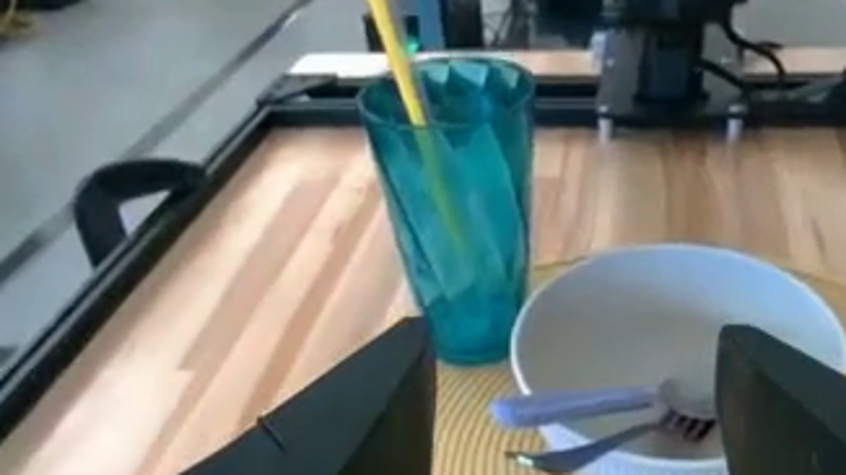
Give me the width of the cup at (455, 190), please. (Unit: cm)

Approx. 7.4cm

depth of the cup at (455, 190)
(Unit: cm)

Approx. 43.1cm

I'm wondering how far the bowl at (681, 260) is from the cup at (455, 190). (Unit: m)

Approx. 0.129m

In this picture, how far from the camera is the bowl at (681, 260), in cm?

Approx. 45.8cm

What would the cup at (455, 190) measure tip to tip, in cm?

Approx. 17.7cm

